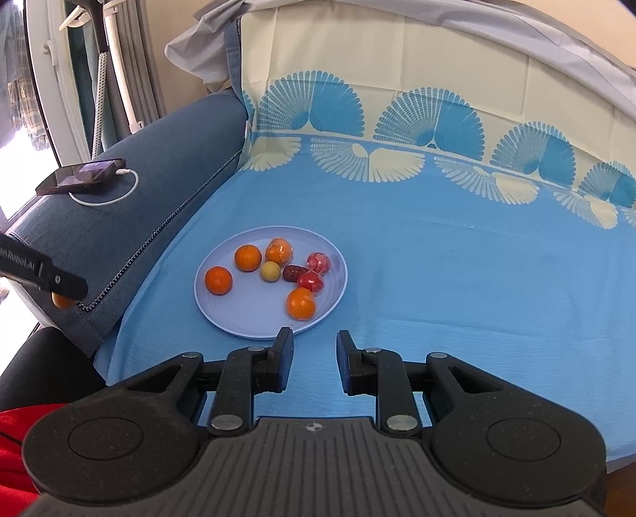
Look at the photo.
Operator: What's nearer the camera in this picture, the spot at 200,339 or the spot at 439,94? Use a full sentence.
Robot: The spot at 200,339 and the spot at 439,94 differ in depth, and the closer of them is the spot at 200,339.
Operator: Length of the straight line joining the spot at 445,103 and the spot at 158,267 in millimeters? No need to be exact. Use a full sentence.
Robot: The spot at 445,103 and the spot at 158,267 sit about 694 mm from each other.
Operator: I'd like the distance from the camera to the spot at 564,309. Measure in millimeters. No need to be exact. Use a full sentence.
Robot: The depth of the spot at 564,309 is 332 mm.
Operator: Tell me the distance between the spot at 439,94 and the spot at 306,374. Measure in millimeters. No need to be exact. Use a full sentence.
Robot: The distance from the spot at 439,94 to the spot at 306,374 is 662 mm.
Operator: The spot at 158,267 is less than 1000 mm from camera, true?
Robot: Yes
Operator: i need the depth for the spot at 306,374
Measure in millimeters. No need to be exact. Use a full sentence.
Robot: Looking through the camera, the spot at 306,374 is about 305 mm away.
